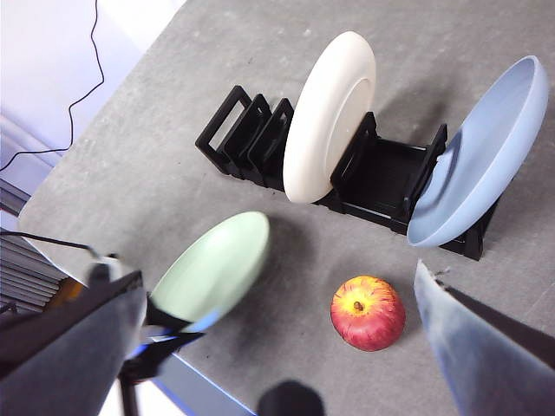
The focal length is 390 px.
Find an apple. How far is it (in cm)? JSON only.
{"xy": [367, 314], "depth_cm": 37.5}
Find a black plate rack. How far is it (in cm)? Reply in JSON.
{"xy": [380, 175], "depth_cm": 51.5}
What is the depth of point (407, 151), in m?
0.510
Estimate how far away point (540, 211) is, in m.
0.418
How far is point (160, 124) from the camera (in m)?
0.777
